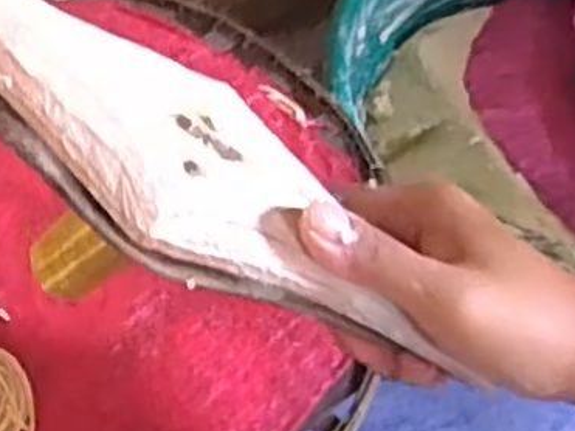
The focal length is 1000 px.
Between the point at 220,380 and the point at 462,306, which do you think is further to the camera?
the point at 220,380

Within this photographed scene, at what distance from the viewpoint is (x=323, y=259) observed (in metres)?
0.351

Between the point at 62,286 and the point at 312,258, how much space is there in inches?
4.93

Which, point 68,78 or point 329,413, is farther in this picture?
point 329,413

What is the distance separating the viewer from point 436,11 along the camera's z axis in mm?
973

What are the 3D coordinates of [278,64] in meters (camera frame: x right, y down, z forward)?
(-0.007, -0.096, 0.653)

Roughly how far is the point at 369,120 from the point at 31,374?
52.3cm

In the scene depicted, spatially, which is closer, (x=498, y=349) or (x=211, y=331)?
(x=498, y=349)

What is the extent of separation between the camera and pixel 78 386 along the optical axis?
1.635ft

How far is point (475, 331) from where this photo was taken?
14.09 inches

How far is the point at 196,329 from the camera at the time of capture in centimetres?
52.8

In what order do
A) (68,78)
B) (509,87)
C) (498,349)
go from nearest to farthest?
(68,78) → (498,349) → (509,87)

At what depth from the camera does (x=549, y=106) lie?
0.868 metres

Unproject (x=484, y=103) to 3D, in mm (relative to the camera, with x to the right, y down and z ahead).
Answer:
(163, -93, 881)

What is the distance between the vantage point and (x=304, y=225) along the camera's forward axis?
0.347 meters

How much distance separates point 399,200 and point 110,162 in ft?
0.394

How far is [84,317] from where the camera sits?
1.708ft

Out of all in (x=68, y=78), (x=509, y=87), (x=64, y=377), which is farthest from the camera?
(x=509, y=87)

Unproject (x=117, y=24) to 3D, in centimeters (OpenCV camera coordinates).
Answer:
(-11.1, -12.4, 64.9)

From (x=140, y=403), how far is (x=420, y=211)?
0.193 meters

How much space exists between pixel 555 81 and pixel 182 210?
2.030 feet

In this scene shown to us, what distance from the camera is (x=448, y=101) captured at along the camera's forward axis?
89.8 centimetres

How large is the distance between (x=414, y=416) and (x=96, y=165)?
1.030ft
